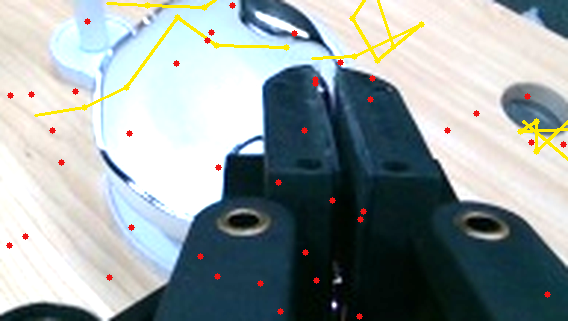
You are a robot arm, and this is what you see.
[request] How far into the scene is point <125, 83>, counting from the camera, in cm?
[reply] About 34.3 cm
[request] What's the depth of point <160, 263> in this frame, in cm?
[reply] About 34.0 cm
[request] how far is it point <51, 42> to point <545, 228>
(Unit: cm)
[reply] About 33.9 cm
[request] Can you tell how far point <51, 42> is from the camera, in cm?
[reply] About 43.0 cm
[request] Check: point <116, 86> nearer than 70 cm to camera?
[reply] Yes
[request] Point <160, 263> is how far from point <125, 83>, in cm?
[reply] About 9.7 cm
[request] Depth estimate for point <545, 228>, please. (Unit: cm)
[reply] About 38.6 cm
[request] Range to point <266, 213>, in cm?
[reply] About 7.6 cm
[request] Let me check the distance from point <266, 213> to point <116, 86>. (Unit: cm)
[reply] About 27.6 cm
